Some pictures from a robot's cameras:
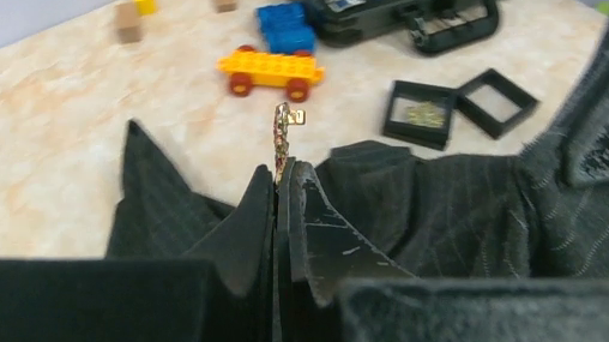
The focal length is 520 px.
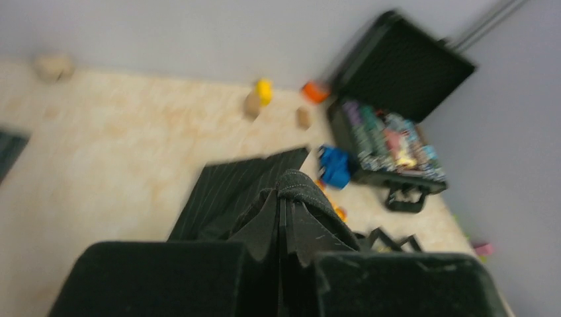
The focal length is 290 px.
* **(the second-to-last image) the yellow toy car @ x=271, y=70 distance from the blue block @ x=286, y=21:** 0.086 m
